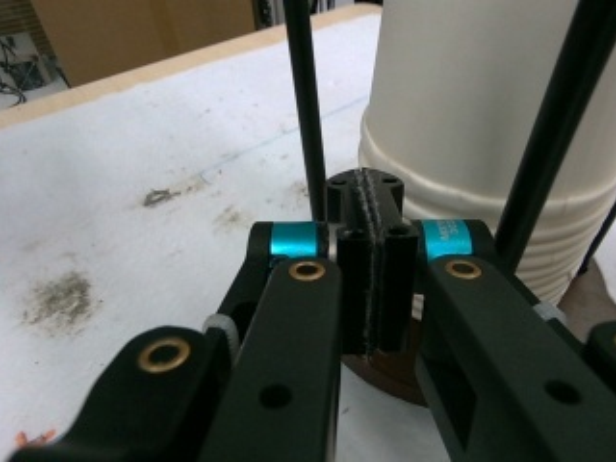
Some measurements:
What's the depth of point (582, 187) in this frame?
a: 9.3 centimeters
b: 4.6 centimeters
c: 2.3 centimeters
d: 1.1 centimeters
a
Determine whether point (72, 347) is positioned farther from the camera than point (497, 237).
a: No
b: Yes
b
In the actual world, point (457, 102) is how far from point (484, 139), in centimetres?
1.0 centimeters.
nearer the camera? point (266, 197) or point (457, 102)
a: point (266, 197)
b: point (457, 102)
b
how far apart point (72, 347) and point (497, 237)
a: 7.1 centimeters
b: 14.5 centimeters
b
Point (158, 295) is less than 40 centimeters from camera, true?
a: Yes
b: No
a
